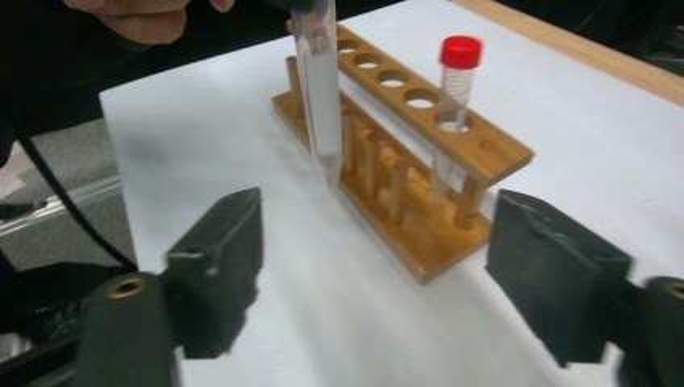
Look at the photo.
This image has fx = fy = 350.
What's the depth to the wooden rack? No need to be exact. 10 inches
what depth is the red cap at
No need to be exact. 7 inches
